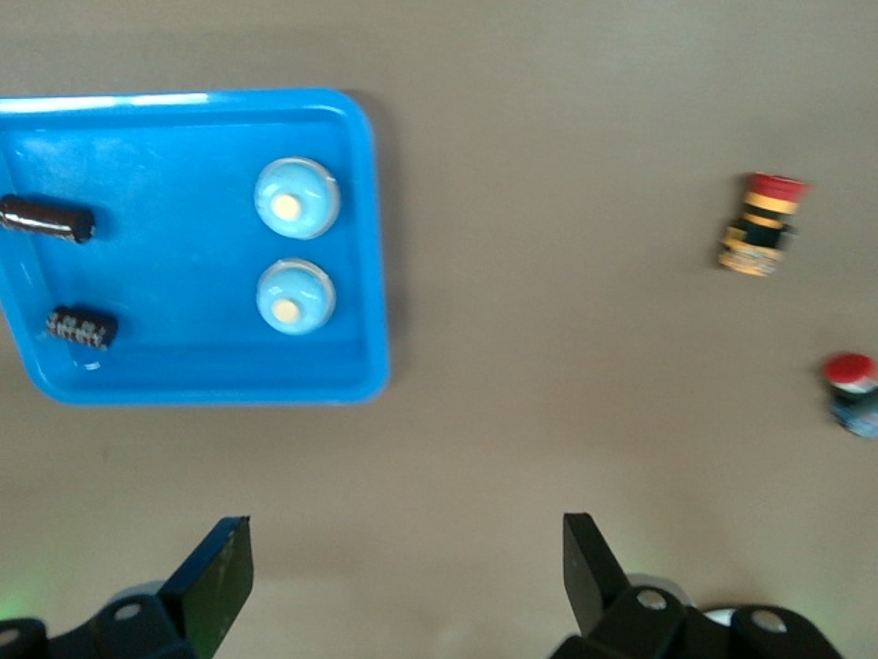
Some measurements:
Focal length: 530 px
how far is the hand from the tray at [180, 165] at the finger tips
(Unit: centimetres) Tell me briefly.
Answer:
Measured from the fingertips, the tray is 39.1 cm away.
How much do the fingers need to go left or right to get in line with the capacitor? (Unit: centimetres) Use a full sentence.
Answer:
The side offset from the fingertips to the capacitor works out to 30.7 cm left.
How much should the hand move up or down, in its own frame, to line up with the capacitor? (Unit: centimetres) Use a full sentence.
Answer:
In the wrist camera image, the vertical offset of the capacitor from the gripper's pointing line is 12.0 cm up.
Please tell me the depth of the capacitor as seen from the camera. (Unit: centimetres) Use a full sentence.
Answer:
The z-distance from the camera to the capacitor is 42.8 cm.
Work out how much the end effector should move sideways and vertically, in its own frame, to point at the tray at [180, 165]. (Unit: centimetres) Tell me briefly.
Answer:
It's 20.2 cm left and 16.4 cm up.
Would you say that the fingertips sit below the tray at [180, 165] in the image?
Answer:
Yes.
